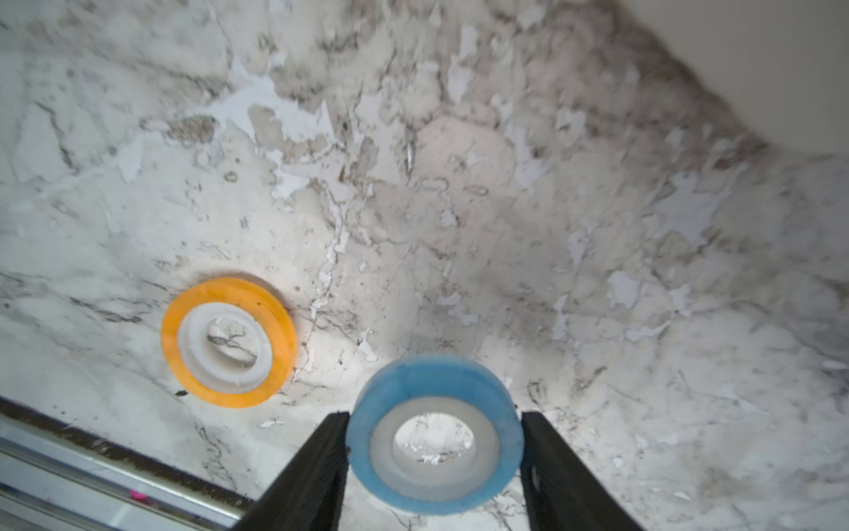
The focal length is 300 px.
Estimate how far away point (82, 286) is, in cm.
12.7
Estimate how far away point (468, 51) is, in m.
0.101
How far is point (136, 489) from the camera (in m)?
0.151
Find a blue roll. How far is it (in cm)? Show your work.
Pixel: (422, 384)
Endpoints: (346, 434), (522, 434)
Size in the image = 522 - 346 = 176 px
True size ≈ 4.8 cm
Depth = focal length · true size / size in the image = 300 · 4.8 / 176 = 8.2 cm
